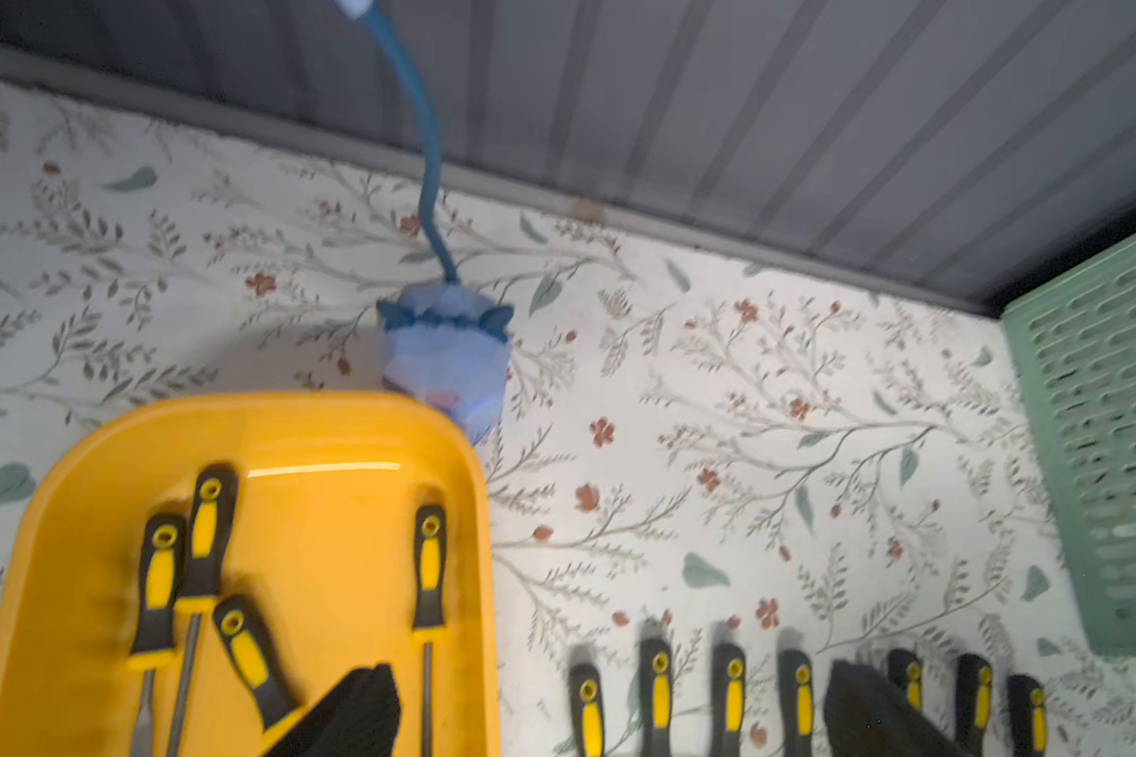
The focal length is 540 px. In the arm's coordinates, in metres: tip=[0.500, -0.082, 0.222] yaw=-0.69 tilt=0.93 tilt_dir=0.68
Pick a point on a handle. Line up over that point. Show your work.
Handle: pixel (585, 691)
Going straight down, the gripper lands at: (498, 667)
Error right in the image ~ 0.044 m
Error up in the image ~ -0.011 m
Image right, in the arm's axes = (cos(yaw), sin(yaw)) = (cos(-0.69), sin(-0.69)) = (0.771, -0.637)
Image up, in the arm's axes = (-sin(yaw), cos(yaw)) = (0.637, 0.771)
Move = error right * image right + error up * image up = 0.044 * (0.771, -0.637) + (-0.011) * (0.637, 0.771) = (0.027, -0.037) m
New position = tip + move = (0.500, -0.082) + (0.027, -0.037) = (0.527, -0.119) m
Distance to move = sqrt(0.027**2 + (-0.037)**2) = 0.046 m
Lined up to begin with (within 0.02 m)? 0.046 >= 0.02, so no
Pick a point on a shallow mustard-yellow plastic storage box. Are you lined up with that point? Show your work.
Shallow mustard-yellow plastic storage box: pixel (341, 461)
Going straight down, the gripper lands at: (498, 667)
Error right in the image ~ -0.090 m
Error up in the image ~ 0.092 m
Image right, in the arm's axes = (cos(yaw), sin(yaw)) = (cos(-0.69), sin(-0.69)) = (0.771, -0.637)
Image up, in the arm's axes = (-sin(yaw), cos(yaw)) = (0.637, 0.771)
Move = error right * image right + error up * image up = -0.090 * (0.771, -0.637) + 0.092 * (0.637, 0.771) = (-0.011, 0.128) m
New position = tip + move = (0.500, -0.082) + (-0.011, 0.128) = (0.489, 0.046) m
Distance to move = sqrt((-0.011)**2 + 0.128**2) = 0.128 m
Lined up (within 0.02 m)? 0.128 >= 0.02, so no
